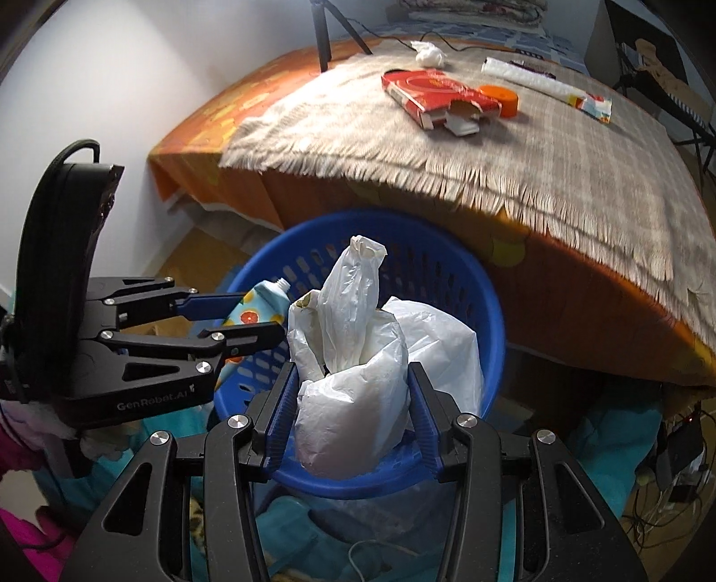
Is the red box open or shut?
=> The red box is open at one end.
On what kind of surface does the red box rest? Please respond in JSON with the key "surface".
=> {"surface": "a checked, fringed cloth"}
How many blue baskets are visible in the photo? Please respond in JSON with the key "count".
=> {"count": 1}
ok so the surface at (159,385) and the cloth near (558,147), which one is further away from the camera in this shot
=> cloth near (558,147)
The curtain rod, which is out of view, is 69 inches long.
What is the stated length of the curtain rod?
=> The stated length of the curtain rod is 69 inches.
